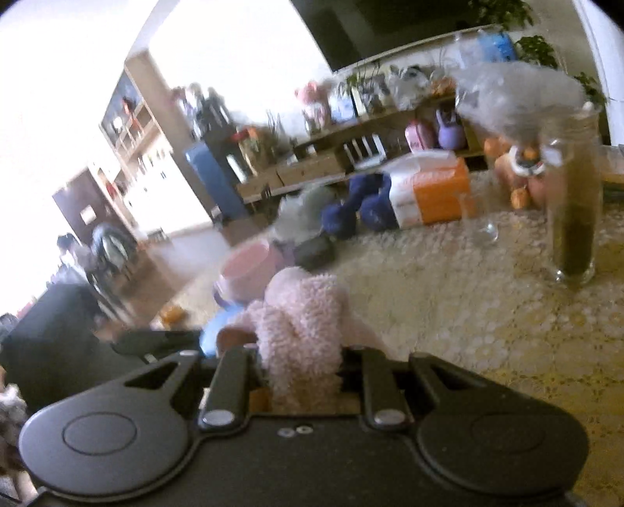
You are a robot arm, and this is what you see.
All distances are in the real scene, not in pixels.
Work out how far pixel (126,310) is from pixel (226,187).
1.63 m.
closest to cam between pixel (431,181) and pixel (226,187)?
Pixel (431,181).
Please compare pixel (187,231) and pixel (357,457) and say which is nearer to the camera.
Pixel (357,457).
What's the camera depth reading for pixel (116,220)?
4.18 m.
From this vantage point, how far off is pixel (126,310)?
2.57 m.
